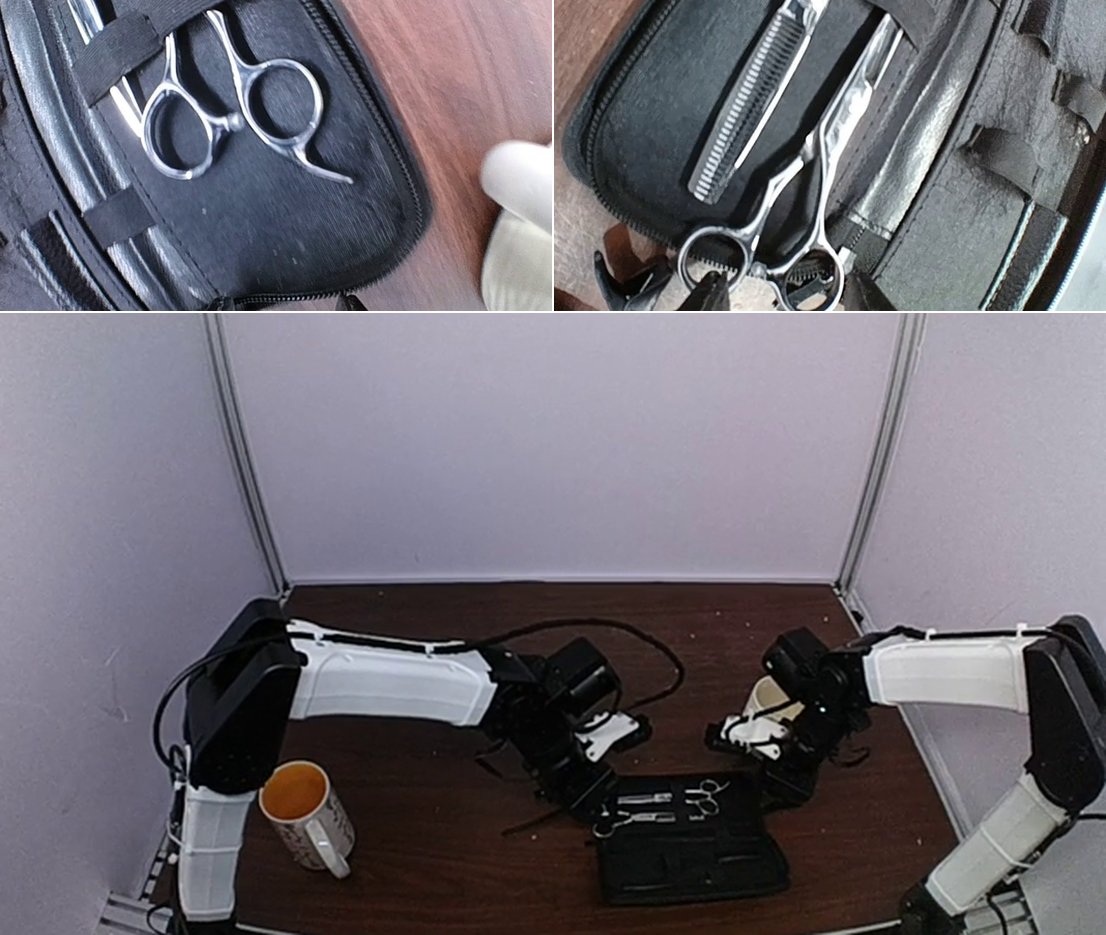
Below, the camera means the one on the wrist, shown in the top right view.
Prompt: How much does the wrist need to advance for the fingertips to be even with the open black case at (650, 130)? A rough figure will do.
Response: about 1in

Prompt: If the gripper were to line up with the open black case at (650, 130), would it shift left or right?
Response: left

